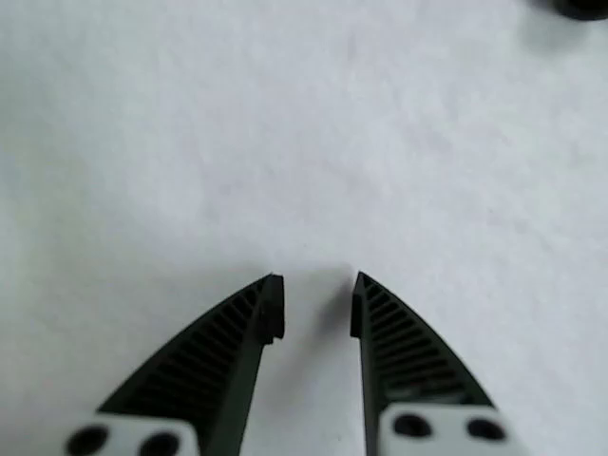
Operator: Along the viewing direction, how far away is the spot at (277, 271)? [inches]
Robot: That's 5.6in.
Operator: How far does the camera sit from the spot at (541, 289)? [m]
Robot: Around 0.140m.
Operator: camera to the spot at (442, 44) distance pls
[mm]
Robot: It's roughly 141mm from the lens.
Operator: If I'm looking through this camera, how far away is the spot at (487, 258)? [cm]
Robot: 14.1cm from the camera.
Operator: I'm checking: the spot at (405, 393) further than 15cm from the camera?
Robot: Nope
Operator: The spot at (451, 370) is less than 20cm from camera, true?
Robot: Yep
